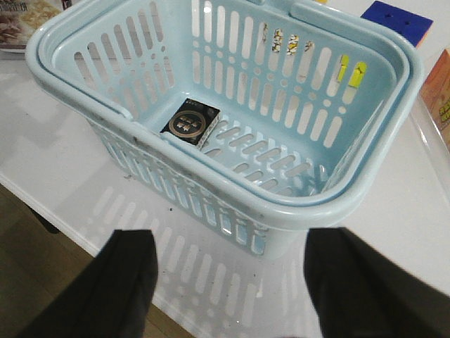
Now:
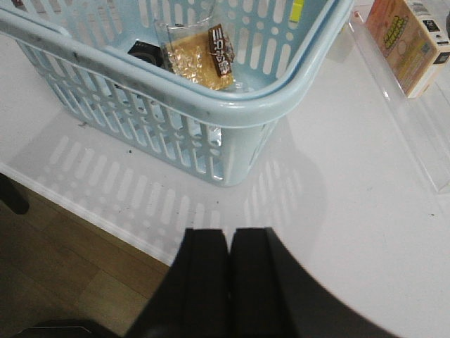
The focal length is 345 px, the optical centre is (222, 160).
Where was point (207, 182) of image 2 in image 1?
[245, 252]
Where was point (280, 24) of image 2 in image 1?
[334, 98]
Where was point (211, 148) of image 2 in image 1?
[255, 229]
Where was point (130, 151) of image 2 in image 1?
[171, 209]
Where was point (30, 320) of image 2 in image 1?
out of view
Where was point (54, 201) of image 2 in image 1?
[93, 255]
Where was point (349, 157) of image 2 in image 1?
[397, 238]
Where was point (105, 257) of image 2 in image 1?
hidden
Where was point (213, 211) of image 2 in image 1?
[249, 285]
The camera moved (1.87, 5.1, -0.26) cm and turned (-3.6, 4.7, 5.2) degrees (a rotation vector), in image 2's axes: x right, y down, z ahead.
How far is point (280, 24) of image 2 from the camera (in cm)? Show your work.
Same point in image 1: (334, 98)
Lens distortion: small
With the camera's turn undone = (334, 98) rotated by (3.6, -4.7, -5.2) degrees = (298, 68)
Disparity in y = 68 - 24 = 44 px
Pixels from centre = 68 - 160 = -92 px
Depth = (focal length * move down - pixels from centre * move ahead) / disparity = (345 * 5.1 - (-92) * (-0.26)) / 44 = (1759.5 - 23.92) / 44 = 1735.58 / 44 = 39.4 cm
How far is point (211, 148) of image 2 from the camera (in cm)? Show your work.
Same point in image 1: (255, 229)
Lens distortion: small
With the camera's turn undone = (255, 229) rotated by (3.6, -4.7, -5.2) degrees = (231, 204)
Disparity in y = 204 - 148 = 56 px
Pixels from centre = 204 - 160 = 44 px
Depth = (focal length * move down - pixels from centre * move ahead) / disparity = (345 * 5.1 - 44 * (-0.26)) / 56 = (1759.5 - (-11.44)) / 56 = 1770.94 / 56 = 31.6 cm
